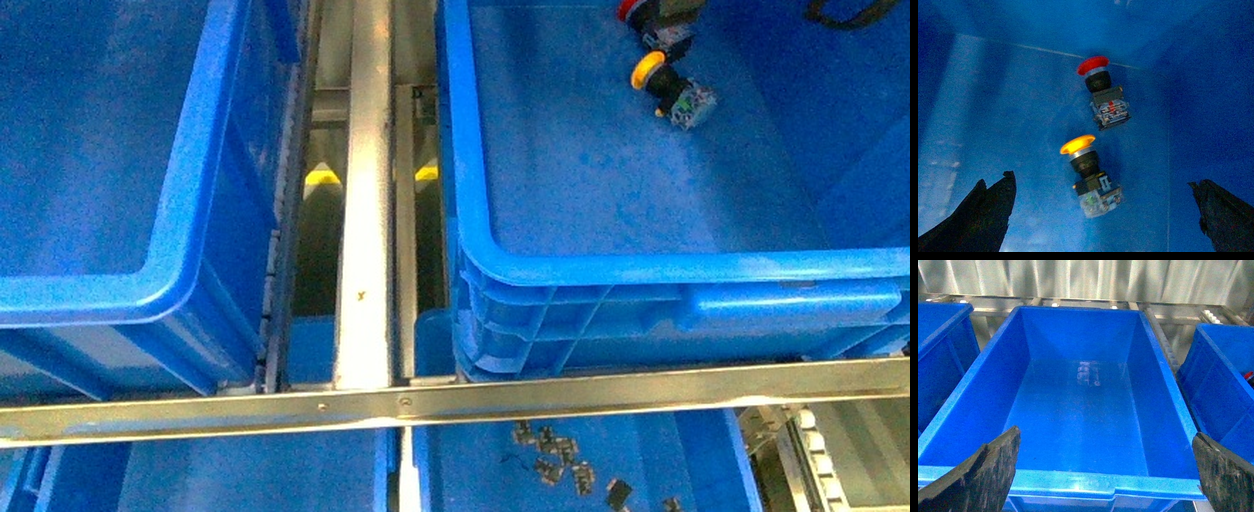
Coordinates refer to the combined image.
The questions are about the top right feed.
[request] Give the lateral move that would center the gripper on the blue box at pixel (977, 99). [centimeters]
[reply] Probably 12.8 cm to the left.
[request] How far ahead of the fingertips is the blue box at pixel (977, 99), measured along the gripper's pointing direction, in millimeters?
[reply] Roughly 149 mm ahead of the tips.
